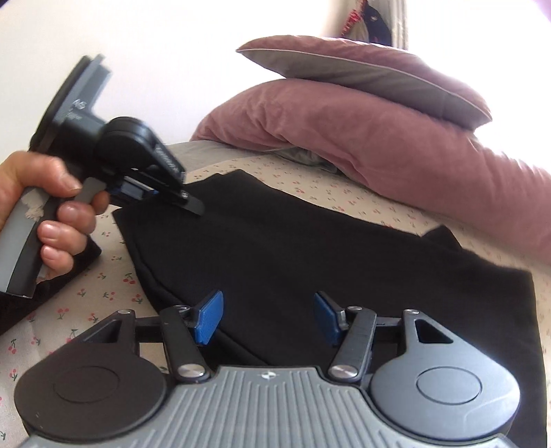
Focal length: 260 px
Say the depth of the pants at (293, 249). I need it in mm. No need to be exact. Digits only. -> 257
Camera distance of point (264, 288), in mm? No need to be exact. Digits only. -> 209
Could you tell me how far apart the pants at (293, 249) and point (99, 229) really are, in mm? No need to be exact. Digits only. -> 248
Can you tell me whether point (73, 239) or point (463, 242) is closer to the camera? -> point (73, 239)
What distance is point (99, 229) from the camera at, in mm? No need to be exact. Digits only. -> 280
Which of these two is further from the camera: point (232, 278), point (91, 164)? -> point (232, 278)
